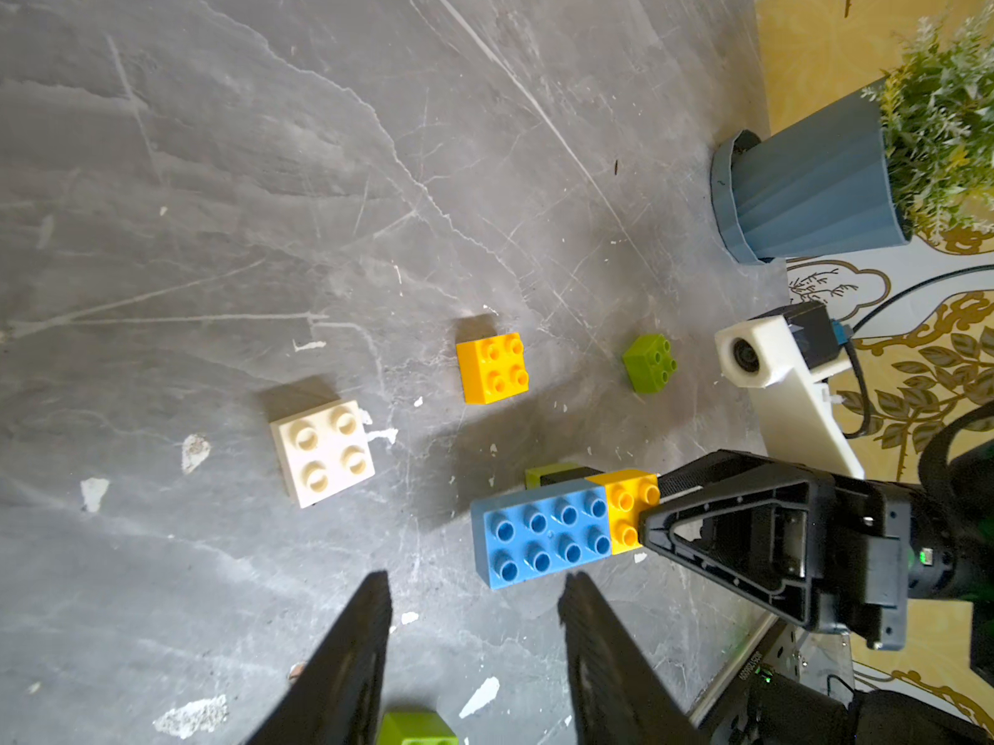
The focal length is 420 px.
From the camera's view, to sweep the lime green brick at x=649, y=360 away from the gripper, do you sweep to the left?
No
If a bug swapped left and right in a detector, which object would it wrongly call the right one, the yellow square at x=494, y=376 or the lime green brick at x=649, y=360?
The yellow square
If I tell someone to run a cable straight from the camera to one object, which needs less cable, the blue brick at x=527, y=545 or the lime green brick at x=649, y=360?
The blue brick
If the image is revealed gradually from the bottom up, which of the yellow square or the blue brick at x=527, y=545 appears first?
The blue brick
If rows were numbered upward starting from the bottom edge, which of the lime green brick at x=649, y=360 or the blue brick at x=527, y=545 would be in a lower-numbered row?
The blue brick
